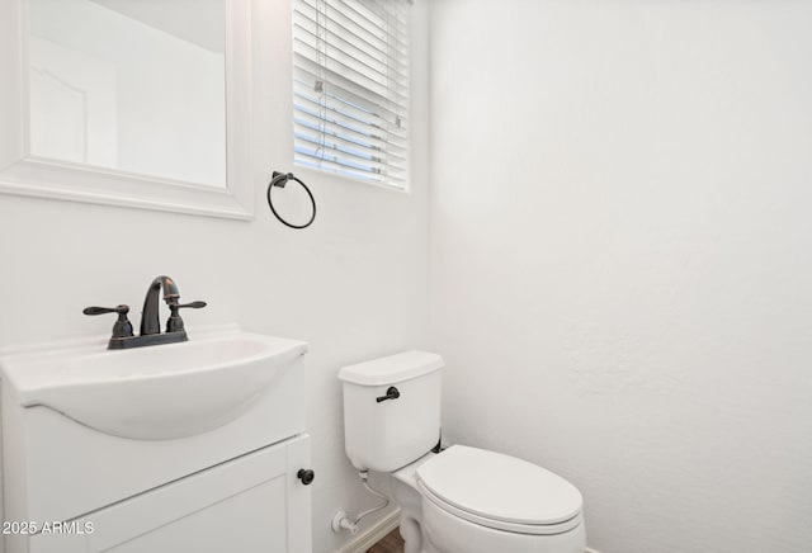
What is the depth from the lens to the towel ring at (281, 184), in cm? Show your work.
Edges: (291, 172), (291, 228)
Real size across the view: about 16.7 cm
Size in pixels = 228 - 172 = 56 px
Focal length: about 380 px
Distance from the camera = focal length * real size / size in pixels = 380 * 16.7 / 56 = 113.3 cm
